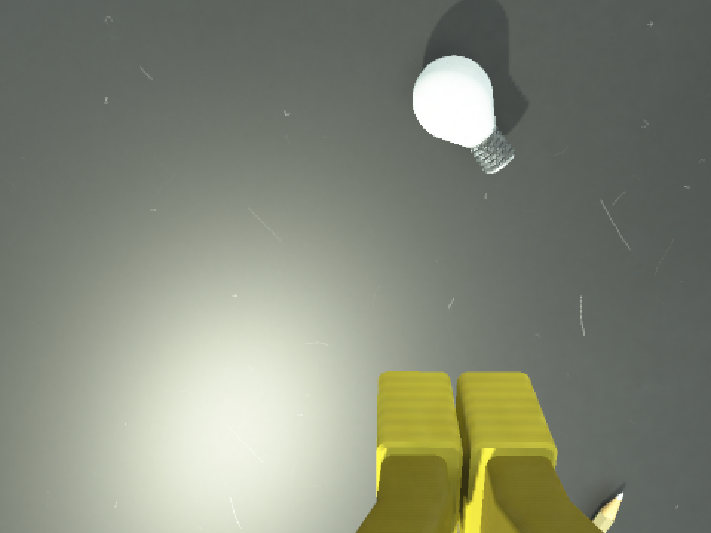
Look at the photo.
When the surface at column 536, row 169 and the bulb at column 462, row 109 are compared by distance to the camera, the closer is the bulb at column 462, row 109.
In this photo, of the surface at column 440, row 235 and the surface at column 693, row 480, the more distant one is the surface at column 693, row 480.
In this image, the depth of the surface at column 101, row 220 is roughly 28.3 centimeters.
From where the picture was taken, the surface at column 595, row 25 is about 25.2 centimeters away.
The surface at column 250, row 339 appears at a camera distance of 30.3 centimeters.
Seen from the camera, the surface at column 60, row 42 lies at a depth of 25.8 centimeters.
